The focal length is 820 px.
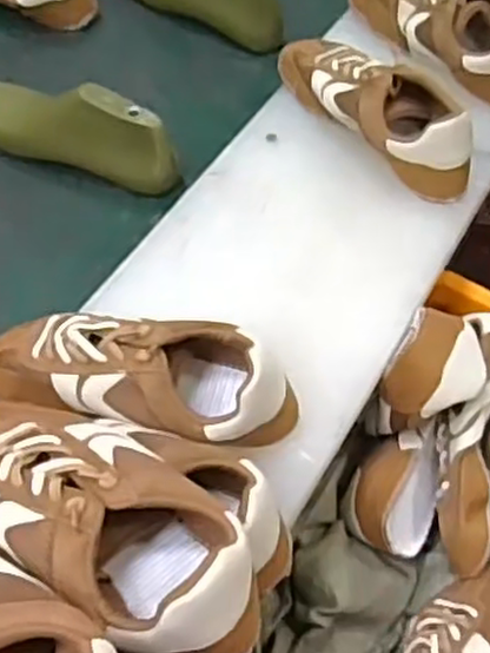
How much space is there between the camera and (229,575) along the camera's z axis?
1.368 ft

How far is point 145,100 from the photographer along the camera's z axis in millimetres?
942

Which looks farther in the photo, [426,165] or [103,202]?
[103,202]

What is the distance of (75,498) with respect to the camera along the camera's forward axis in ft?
1.463

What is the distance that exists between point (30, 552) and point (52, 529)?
0.057 feet

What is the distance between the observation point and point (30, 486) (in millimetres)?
465

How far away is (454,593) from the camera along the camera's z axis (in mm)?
669

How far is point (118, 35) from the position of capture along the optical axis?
3.331 ft

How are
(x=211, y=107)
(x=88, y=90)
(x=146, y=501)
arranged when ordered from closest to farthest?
1. (x=146, y=501)
2. (x=88, y=90)
3. (x=211, y=107)

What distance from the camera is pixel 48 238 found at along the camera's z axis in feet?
2.615

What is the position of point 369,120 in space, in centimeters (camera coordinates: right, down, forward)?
(11.4, -18.8, 74.7)

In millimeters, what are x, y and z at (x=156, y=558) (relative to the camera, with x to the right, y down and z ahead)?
(-52, 138, 489)

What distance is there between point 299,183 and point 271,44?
0.271 metres

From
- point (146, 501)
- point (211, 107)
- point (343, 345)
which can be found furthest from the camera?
point (211, 107)

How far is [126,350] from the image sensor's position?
1.927ft

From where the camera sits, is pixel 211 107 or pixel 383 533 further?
pixel 211 107

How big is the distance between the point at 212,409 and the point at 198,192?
0.786 ft

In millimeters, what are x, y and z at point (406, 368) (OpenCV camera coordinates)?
(133, 35, 662)

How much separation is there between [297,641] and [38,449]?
1.013 feet

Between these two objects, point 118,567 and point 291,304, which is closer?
point 118,567

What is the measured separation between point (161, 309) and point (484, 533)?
12.87 inches

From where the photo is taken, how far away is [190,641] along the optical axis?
1.343 ft

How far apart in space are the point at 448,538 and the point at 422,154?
336 millimetres
